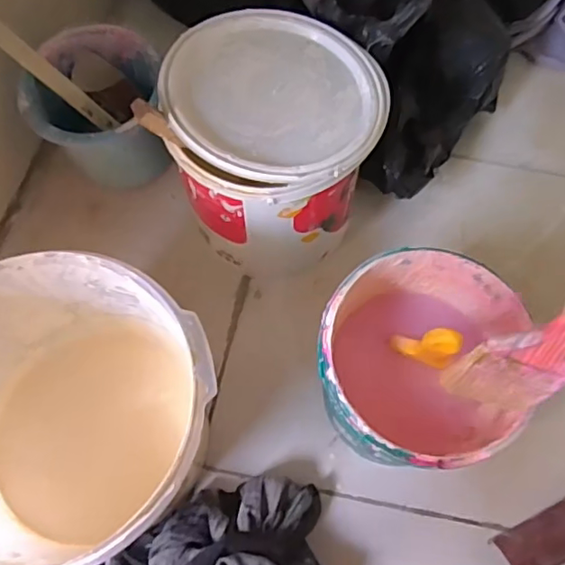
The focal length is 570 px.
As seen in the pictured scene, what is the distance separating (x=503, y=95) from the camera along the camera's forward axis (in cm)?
67.9

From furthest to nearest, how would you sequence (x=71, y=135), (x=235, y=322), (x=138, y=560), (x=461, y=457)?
(x=235, y=322) → (x=71, y=135) → (x=138, y=560) → (x=461, y=457)

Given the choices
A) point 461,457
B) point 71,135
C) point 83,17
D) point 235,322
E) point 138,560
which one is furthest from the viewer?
point 83,17

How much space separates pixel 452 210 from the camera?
2.050 ft

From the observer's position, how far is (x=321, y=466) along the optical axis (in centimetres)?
52.9

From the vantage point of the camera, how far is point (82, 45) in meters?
0.586

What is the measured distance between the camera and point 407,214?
62.4 centimetres

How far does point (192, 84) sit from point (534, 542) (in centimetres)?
47.1

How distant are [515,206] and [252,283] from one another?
0.301 meters

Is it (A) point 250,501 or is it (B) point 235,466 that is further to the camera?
(B) point 235,466

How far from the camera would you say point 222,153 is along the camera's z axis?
16.04 inches

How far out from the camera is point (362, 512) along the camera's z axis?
0.518 meters

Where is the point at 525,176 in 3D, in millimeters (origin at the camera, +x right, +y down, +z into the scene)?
(275, -120, 625)

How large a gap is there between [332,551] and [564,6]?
670 millimetres

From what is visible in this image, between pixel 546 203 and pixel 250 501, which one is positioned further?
pixel 546 203

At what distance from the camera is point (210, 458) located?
53.7 centimetres

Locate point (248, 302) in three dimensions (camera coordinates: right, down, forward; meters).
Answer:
(-0.035, 0.020, 0.591)

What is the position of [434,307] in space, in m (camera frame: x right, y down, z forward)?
(0.137, 0.022, 0.501)

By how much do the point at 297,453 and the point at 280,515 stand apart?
0.066 m

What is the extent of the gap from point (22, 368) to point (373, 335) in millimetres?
306

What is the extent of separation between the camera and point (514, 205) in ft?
2.014

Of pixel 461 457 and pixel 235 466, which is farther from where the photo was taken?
pixel 235 466

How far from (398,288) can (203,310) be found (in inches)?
8.14
